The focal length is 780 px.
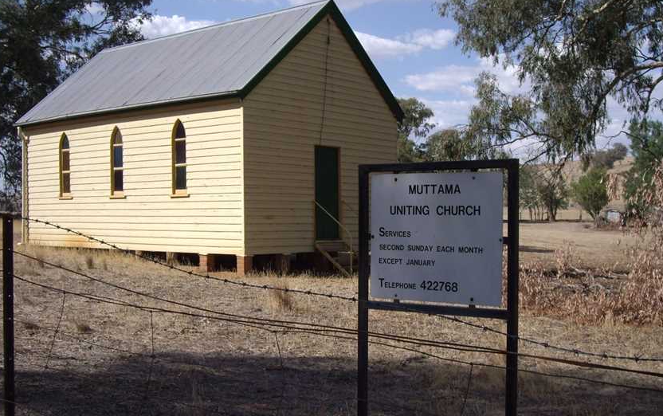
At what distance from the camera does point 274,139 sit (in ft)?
58.8

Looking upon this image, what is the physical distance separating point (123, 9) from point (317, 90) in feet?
93.2

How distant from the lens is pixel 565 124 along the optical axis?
20.1 meters

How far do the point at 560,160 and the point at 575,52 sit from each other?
2.85 metres

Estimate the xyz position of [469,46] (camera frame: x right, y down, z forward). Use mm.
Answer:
(3857, -4502, 21886)

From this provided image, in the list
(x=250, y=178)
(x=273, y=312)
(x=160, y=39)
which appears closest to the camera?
(x=273, y=312)

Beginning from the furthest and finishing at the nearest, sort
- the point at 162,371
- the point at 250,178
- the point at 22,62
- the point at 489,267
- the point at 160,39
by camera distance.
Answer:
the point at 22,62, the point at 160,39, the point at 250,178, the point at 162,371, the point at 489,267

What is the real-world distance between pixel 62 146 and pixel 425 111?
3566cm

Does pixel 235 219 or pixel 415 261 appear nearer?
pixel 415 261

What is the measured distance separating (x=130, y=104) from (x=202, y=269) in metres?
4.88

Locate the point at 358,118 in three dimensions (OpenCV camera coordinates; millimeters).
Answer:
(693, -2326, 20352)

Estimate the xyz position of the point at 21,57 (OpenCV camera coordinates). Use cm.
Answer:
(-1548, -749, 3916)

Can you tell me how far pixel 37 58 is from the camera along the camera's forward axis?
39561mm

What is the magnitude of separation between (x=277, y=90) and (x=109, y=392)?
11.6 meters

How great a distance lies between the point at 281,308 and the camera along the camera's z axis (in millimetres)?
12050

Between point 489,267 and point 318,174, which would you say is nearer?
point 489,267

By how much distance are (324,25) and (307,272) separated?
606 centimetres

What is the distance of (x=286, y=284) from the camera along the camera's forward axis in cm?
1515

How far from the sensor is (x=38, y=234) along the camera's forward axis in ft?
77.1

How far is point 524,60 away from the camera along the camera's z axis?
20.5 meters

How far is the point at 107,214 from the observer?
2067cm

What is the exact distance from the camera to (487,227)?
492cm

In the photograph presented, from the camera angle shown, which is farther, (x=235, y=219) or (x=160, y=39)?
(x=160, y=39)
